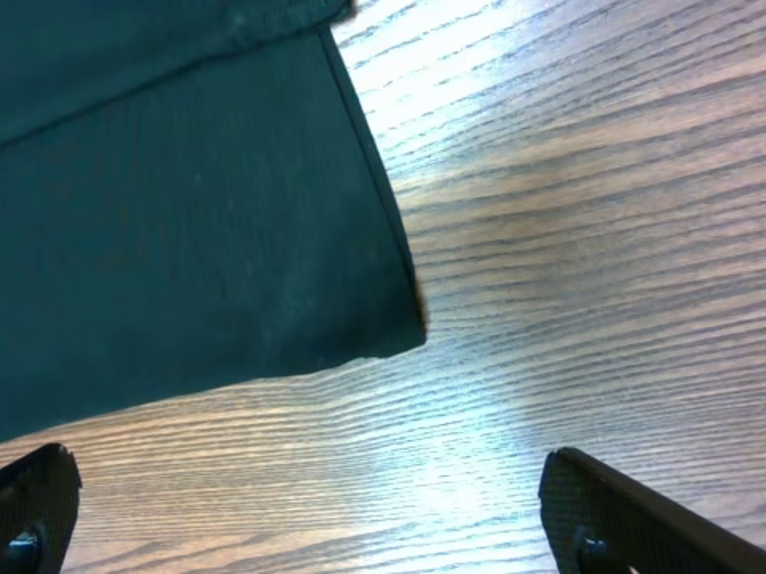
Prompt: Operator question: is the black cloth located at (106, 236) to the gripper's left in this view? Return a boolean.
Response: True

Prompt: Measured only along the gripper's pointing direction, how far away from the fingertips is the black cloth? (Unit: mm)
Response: 160 mm

